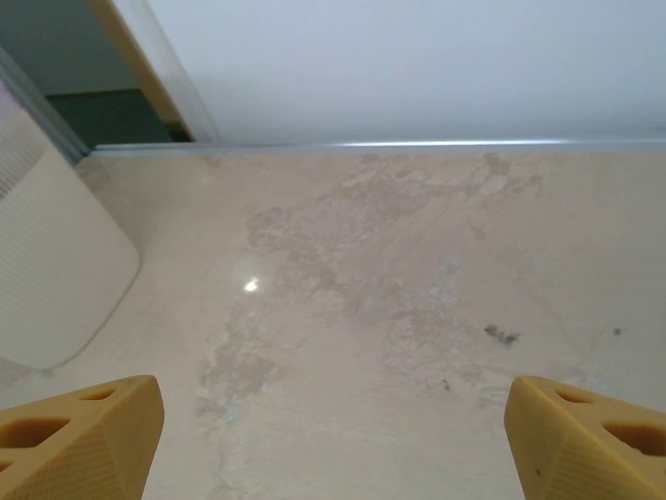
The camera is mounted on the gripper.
The camera is separated from the spot at pixel x=657, y=345 by 35.8 cm.
From the camera's viewpoint, the farther of the spot at pixel x=376, y=272 and the spot at pixel x=360, y=361 is the spot at pixel x=376, y=272.
The spot at pixel x=144, y=144 lies at roughly 80.0 cm from the camera.
As for the spot at pixel x=484, y=95 and the spot at pixel x=277, y=333, the farther away is the spot at pixel x=484, y=95.
The spot at pixel x=376, y=272 and the spot at pixel x=360, y=361 sit about 11.0 cm from each other.
